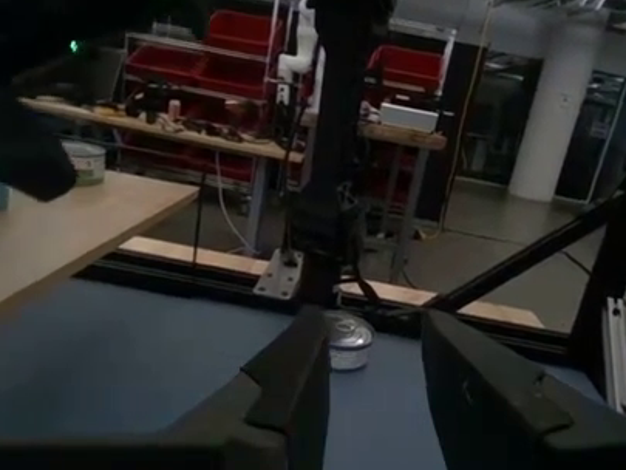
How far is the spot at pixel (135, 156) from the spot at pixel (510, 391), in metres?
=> 3.64
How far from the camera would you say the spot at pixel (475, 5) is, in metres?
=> 4.46
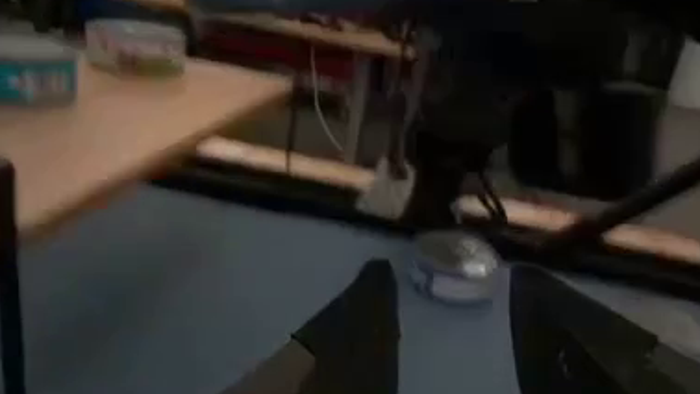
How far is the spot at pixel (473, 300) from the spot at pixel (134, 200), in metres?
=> 0.36
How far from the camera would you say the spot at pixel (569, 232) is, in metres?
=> 0.63
